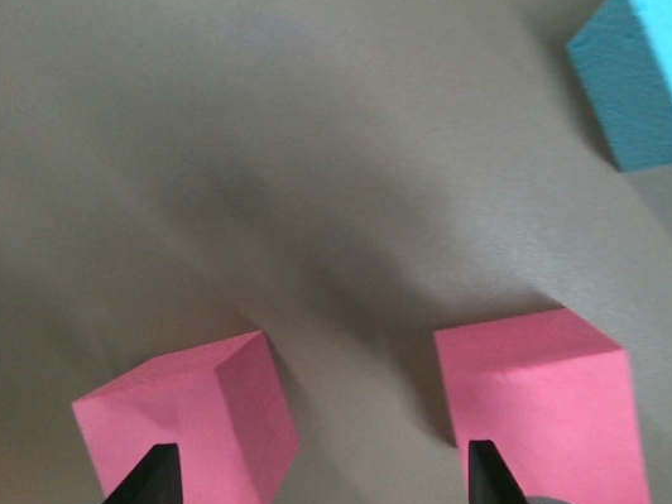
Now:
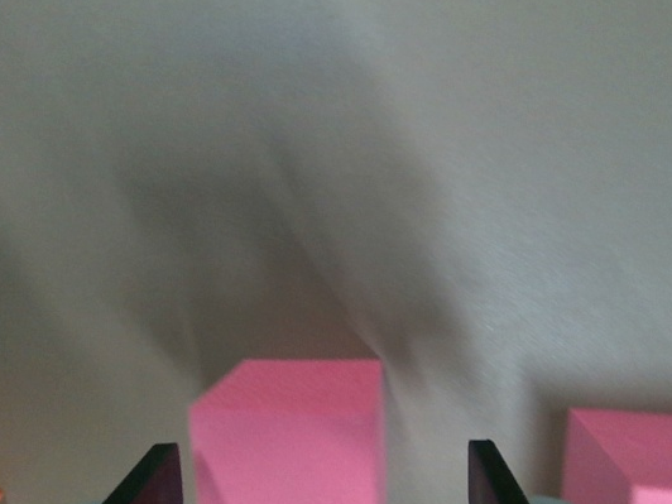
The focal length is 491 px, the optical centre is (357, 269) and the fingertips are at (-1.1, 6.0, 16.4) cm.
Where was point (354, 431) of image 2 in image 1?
[205, 386]
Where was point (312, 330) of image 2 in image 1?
[202, 320]
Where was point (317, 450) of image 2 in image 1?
[180, 410]
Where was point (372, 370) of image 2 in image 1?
[247, 339]
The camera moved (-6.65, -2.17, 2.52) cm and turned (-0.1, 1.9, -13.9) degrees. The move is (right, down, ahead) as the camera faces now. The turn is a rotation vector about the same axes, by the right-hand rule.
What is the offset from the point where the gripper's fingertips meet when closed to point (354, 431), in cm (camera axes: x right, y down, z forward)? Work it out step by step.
Same point in image 1: (205, 386)
Lens distortion: small
With the camera's turn undone = (205, 386) rotated by (0.1, -1.9, 13.9) degrees = (163, 344)
Shift in x = 163 - 354 = -191 px
Pixels from centre = 163 - 357 = -194 px
Depth = (focal length * move right - pixels from centre * move ahead) / shift = (491 * (-6.65) - (-194) * 2.52) / (-191) = (-3265.15 - (-488.88)) / (-191) = -2776.27 / (-191) = 14.5 cm
Right of the camera = (x - centre x) * depth / focal length = (354 - 357) * 14.5 / 491 = -0.1 cm
Down from the camera = (y - centre y) * depth / focal length = (431 - 269) * 14.5 / 491 = 4.8 cm
From the fingertips = (right, down, depth) - fingertips = (-0.1, 4.8, 14.5) - (-1.1, 6.0, 16.4) = (1.0, -1.2, -1.9) cm
Between the fingers? maybe
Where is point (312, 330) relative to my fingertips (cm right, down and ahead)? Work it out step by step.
Same point in image 1: (202, 320)
Lens distortion: small
With the camera's turn undone = (202, 320) rotated by (0.1, -1.9, 13.9) degrees = (176, 279)
Shift in x = 176 - 312 = -136 px
Pixels from centre = 176 - 357 = -181 px
Depth = (focal length * move right - pixels from centre * move ahead) / shift = (491 * (-6.65) - (-181) * 2.52) / (-136) = (-3265.15 - (-456.12)) / (-136) = -2809.03 / (-136) = 20.7 cm
Right of the camera = (x - centre x) * depth / focal length = (312 - 357) * 20.7 / 491 = -1.9 cm
Down from the camera = (y - centre y) * depth / focal length = (330 - 269) * 20.7 / 491 = 2.6 cm
From the fingertips = (right, down, depth) - fingertips = (-1.9, 2.6, 20.7) - (-1.1, 6.0, 16.4) = (-0.8, -3.4, 4.3) cm
Between the fingers? no
